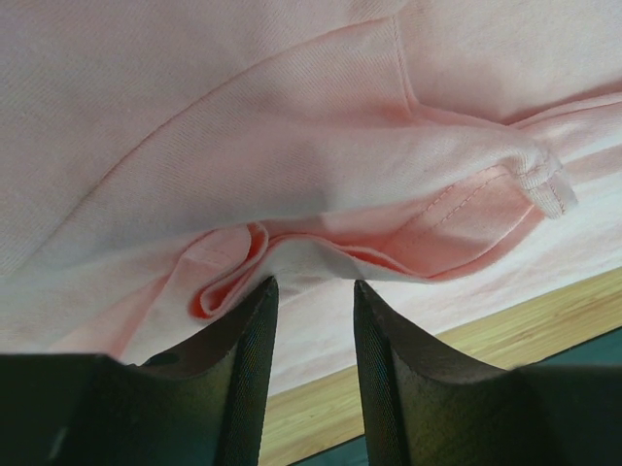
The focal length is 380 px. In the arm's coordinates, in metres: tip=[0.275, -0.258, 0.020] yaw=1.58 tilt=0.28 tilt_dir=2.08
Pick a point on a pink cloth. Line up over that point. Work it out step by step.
Pink cloth: at (199, 148)
Spot straight below the gripper: (313, 283)
Gap right in the picture ≈ -0.030 m
Gap up in the picture ≈ 0.073 m
Picture right, in the arm's axes = (cos(yaw), sin(yaw)) = (cos(1.58), sin(1.58)) = (-0.009, 1.000)
Picture up, in the arm's axes = (-sin(yaw), cos(yaw)) = (-1.000, -0.009)
Move = gap right × picture right + gap up × picture up = -0.030 × (-0.009, 1.000) + 0.073 × (-1.000, -0.009) = (-0.073, -0.031) m
New position = tip + move = (0.275, -0.258) + (-0.073, -0.031) = (0.202, -0.289) m
Length of the move = √((-0.073)² + (-0.031)²) = 0.079 m
Lined up before the move (within 0.02 m)? 0.079 ≥ 0.02, so no
